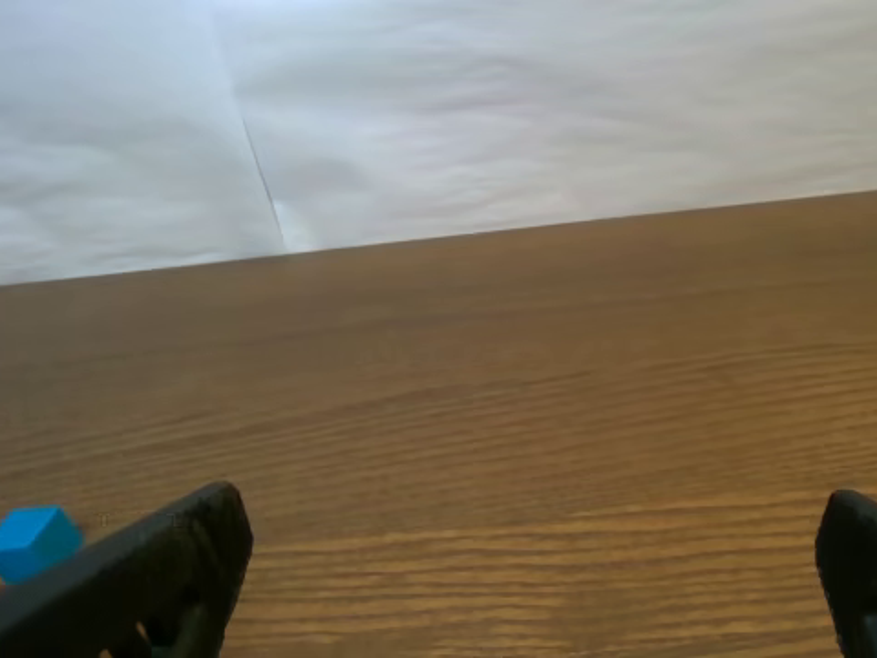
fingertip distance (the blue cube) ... 32.9 centimetres
